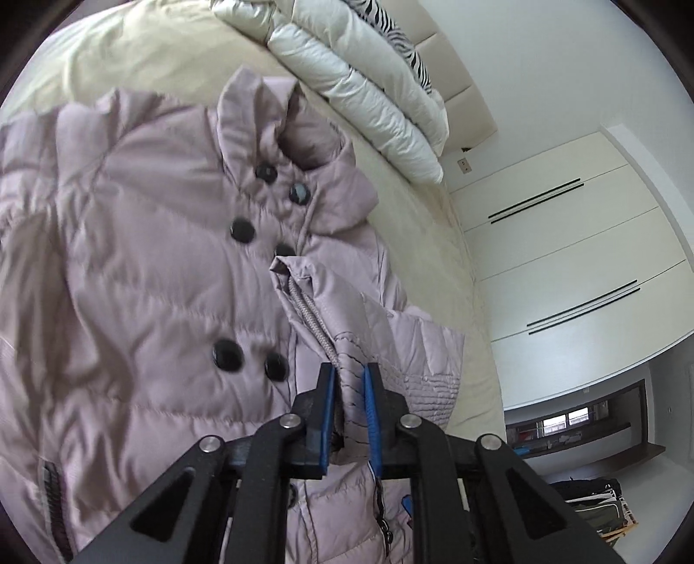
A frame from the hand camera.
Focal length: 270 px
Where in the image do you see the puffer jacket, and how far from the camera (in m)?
x=130, y=260, 0.14 meters

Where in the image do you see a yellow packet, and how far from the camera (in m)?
Not in the image

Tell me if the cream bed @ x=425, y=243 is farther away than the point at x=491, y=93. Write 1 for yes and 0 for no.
0

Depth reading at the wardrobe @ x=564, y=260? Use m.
1.44

